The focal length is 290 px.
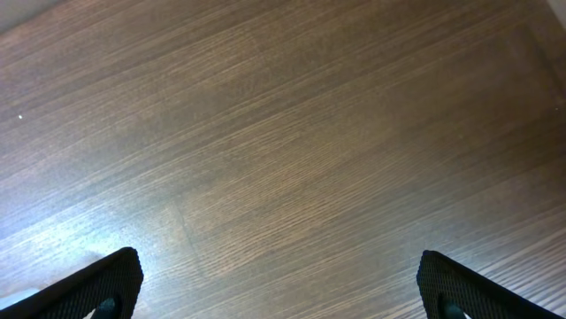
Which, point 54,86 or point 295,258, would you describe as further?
point 54,86

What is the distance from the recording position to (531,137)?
0.315 metres

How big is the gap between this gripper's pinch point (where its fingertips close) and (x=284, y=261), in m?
0.240

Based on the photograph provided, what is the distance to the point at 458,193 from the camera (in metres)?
0.316

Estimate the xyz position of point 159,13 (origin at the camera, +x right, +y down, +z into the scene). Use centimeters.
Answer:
(-14.7, -17.6, 34.6)

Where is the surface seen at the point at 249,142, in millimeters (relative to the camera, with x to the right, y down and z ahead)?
(-35, -19, 331)

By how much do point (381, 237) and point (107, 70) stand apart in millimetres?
377

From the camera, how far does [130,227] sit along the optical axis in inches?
13.10

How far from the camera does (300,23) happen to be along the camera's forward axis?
33.7cm

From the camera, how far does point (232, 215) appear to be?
1.073 feet

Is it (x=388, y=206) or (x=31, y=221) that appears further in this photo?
(x=31, y=221)

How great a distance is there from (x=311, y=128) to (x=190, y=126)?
14.1 centimetres

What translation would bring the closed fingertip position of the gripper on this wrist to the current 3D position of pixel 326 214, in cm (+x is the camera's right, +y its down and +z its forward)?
(5.2, 2.8, 22.7)

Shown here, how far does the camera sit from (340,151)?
325 mm

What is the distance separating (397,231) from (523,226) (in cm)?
13.6

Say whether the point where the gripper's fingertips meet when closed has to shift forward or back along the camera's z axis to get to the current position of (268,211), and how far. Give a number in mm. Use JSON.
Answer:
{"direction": "forward", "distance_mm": 230}

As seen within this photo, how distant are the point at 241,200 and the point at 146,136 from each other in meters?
0.137

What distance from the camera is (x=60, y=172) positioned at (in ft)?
1.120

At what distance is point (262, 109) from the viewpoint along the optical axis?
0.333 meters

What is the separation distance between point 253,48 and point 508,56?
0.291m

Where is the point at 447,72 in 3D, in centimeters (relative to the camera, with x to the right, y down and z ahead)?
(19.0, -9.8, 32.4)

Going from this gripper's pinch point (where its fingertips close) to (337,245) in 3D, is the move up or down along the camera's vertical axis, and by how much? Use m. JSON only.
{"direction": "down", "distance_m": 0.062}

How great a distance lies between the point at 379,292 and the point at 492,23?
330mm

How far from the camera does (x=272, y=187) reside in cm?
32.7
